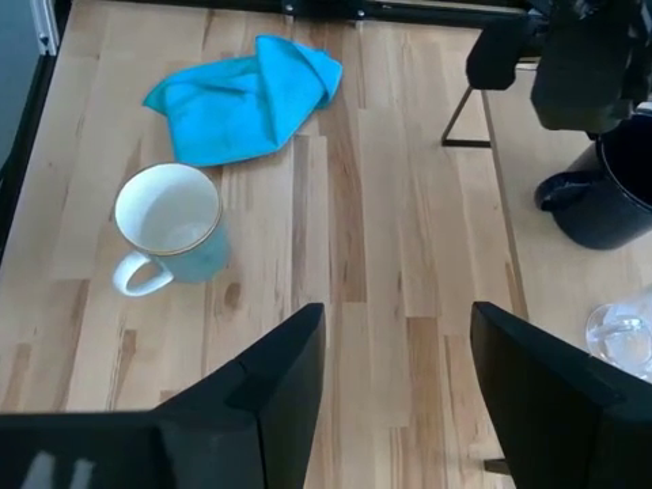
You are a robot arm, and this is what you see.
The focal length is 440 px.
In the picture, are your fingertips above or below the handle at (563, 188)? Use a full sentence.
The fingertips appear below the handle at (563, 188) in the picture.
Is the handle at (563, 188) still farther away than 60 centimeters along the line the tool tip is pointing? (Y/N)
N
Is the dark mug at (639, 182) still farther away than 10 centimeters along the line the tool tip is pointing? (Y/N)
Y
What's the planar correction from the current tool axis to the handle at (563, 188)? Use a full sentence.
Move the gripper 16.1 centimeters to the right and 3.1 centimeters down.
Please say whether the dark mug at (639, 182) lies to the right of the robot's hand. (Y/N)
Y
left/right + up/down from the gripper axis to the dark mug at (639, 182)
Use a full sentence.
It's 24.3 centimeters to the right and 3.2 centimeters down in the gripper's frame.
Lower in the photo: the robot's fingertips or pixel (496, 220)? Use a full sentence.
The robot's fingertips are lower in the photo.
